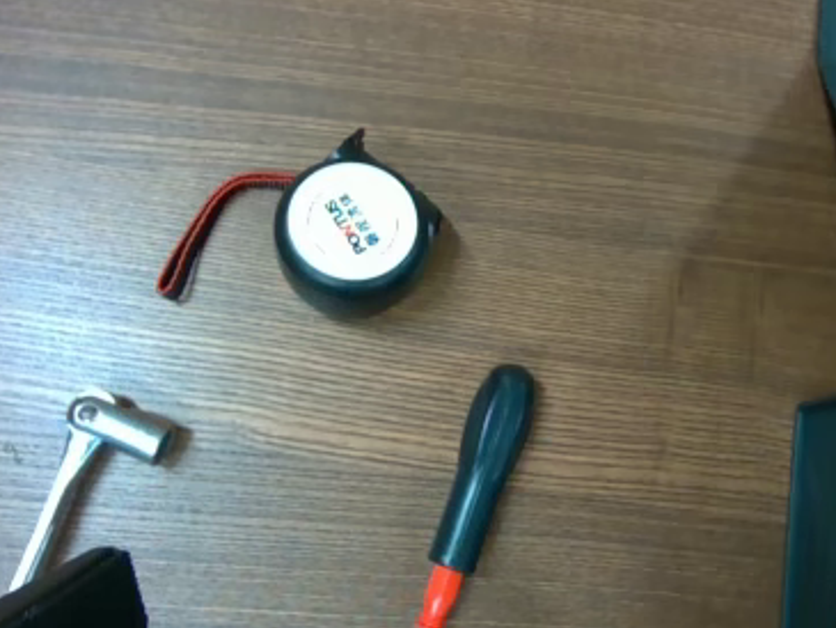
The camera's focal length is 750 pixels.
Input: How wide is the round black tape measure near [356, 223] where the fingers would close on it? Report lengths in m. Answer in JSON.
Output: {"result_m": 0.053}
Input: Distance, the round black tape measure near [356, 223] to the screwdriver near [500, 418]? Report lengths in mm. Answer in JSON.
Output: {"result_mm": 85}
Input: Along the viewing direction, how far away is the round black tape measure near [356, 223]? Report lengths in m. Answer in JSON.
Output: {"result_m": 0.256}
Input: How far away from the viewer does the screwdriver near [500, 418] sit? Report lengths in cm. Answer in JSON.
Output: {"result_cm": 26.8}
